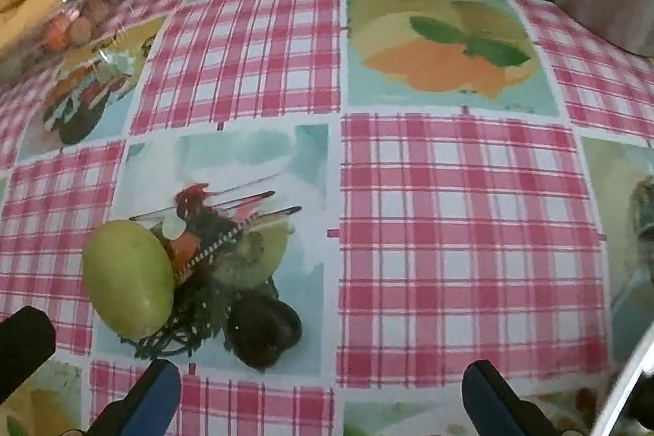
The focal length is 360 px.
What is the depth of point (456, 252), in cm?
13.9
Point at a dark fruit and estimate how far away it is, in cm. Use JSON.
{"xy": [262, 332], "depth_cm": 12.4}
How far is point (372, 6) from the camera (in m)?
0.178
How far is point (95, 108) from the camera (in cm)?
19.0
